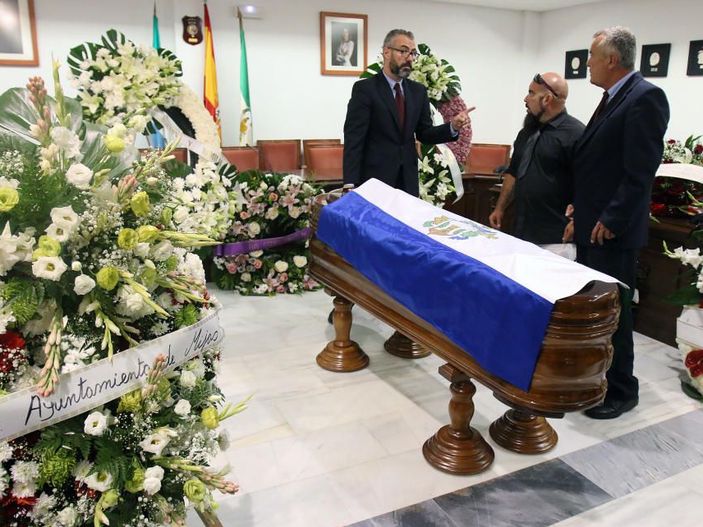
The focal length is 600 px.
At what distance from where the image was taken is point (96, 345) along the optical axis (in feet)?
4.15

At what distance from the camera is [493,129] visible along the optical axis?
9441mm

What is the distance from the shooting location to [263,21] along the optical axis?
7.34 metres

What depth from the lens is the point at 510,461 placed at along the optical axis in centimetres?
227

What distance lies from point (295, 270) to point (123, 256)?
304 cm

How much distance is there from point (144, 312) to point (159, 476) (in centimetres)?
34

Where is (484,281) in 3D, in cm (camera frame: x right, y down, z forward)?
(40, 5, 181)

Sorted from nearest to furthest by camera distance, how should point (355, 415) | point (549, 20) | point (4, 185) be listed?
point (4, 185)
point (355, 415)
point (549, 20)

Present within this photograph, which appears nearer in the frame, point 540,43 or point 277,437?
point 277,437

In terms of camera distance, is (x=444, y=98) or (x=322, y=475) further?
(x=444, y=98)

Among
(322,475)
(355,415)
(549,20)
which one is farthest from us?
(549,20)

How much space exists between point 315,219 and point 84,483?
1.87 meters

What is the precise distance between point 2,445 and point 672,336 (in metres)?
3.31

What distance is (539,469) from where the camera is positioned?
221 cm

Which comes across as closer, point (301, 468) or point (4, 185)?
point (4, 185)

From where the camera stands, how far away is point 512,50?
30.3 feet

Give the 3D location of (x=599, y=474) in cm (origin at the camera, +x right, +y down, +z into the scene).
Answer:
(91, 77, 218)

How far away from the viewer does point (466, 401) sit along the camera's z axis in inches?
86.7

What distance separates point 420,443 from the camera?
7.83 feet

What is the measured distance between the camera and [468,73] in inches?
352

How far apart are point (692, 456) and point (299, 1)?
6.86 m

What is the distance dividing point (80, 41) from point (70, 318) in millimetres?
6437

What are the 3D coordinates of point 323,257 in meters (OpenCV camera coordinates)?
(-0.14, -0.03, 2.93)
